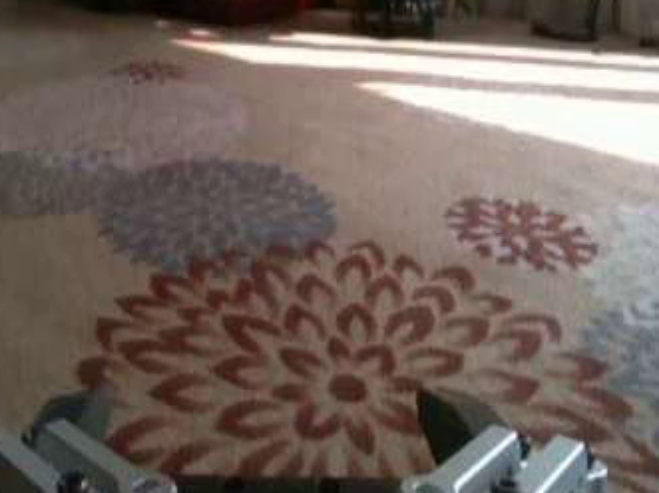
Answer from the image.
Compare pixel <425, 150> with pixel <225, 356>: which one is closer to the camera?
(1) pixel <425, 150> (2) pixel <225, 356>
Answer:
2
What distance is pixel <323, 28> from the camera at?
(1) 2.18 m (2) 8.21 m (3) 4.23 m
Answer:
1
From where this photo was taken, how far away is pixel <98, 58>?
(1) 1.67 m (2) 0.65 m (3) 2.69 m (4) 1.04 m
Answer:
1
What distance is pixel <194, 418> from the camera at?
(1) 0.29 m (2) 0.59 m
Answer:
2
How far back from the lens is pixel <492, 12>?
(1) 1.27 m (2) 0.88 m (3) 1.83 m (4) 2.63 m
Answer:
4
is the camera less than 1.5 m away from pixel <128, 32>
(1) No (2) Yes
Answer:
1
